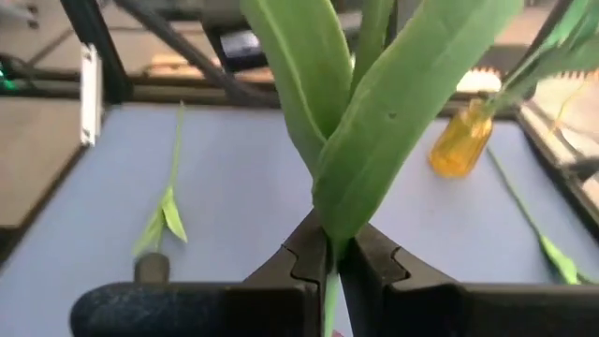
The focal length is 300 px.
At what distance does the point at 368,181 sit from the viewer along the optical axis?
0.078 meters

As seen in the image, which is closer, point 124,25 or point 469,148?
point 469,148

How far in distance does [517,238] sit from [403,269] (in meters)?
0.421

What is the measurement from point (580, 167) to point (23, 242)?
0.758 m

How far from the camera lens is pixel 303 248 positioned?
72 millimetres

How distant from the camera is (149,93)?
0.546 metres

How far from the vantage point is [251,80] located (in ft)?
1.891

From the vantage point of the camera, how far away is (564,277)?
0.340 meters

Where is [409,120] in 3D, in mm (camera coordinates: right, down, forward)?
(25, -12, 70)

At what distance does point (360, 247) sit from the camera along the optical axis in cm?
7.3

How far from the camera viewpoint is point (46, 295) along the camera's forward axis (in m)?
0.314

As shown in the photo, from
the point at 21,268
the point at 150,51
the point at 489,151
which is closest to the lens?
the point at 21,268

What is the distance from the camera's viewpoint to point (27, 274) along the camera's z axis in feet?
1.077

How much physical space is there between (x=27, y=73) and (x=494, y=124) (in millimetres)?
871

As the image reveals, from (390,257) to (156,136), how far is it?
498mm

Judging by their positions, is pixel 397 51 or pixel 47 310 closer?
pixel 397 51

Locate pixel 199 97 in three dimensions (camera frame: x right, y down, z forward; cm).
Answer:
(-18.7, -13.1, 54.4)

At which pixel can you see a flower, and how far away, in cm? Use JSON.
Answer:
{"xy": [375, 111], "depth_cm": 7.1}
